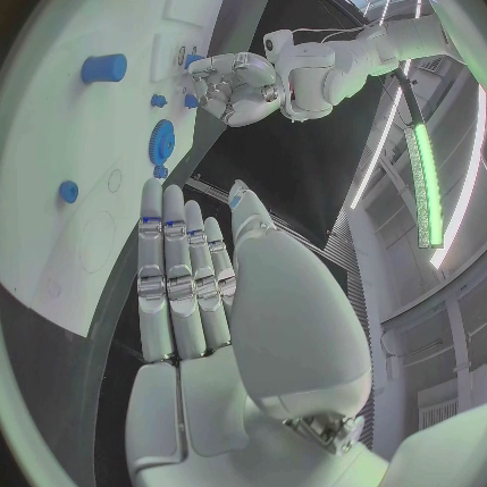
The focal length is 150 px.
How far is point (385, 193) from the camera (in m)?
2.41
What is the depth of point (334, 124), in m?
0.97
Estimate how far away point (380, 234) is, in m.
2.35
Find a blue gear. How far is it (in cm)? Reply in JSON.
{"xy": [162, 140], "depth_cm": 19.1}
